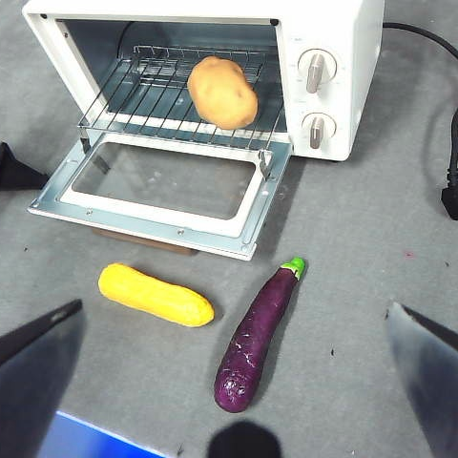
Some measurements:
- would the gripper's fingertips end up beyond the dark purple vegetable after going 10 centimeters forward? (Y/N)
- N.
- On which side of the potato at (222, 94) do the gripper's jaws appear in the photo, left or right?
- Right.
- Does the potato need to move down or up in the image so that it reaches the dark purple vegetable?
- Down.
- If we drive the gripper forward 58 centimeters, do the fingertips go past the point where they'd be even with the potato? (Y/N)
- Y.
